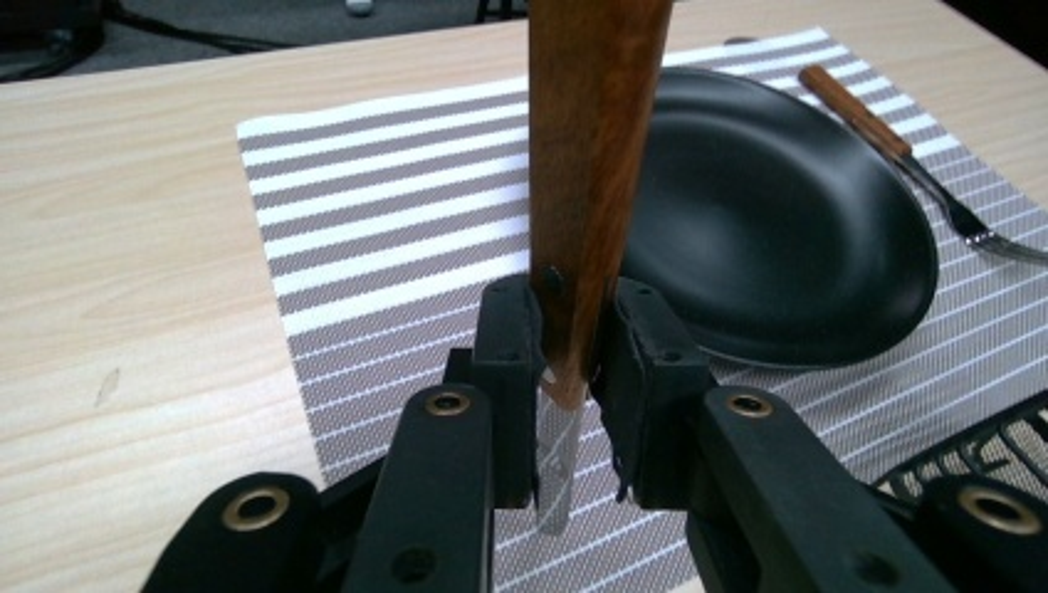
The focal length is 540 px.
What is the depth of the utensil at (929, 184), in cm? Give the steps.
Real span ≈ 18.3 cm
Edges: (799, 77), (1022, 261)
Span in pixels = √((1022 - 799)² + (261 - 77)²) = 289 px
Distance = focal length · real span / span in pixels = 540 · 18.3 / 289 = 34.2 cm
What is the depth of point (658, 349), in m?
0.08
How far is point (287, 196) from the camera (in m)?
0.28
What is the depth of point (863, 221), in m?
0.29
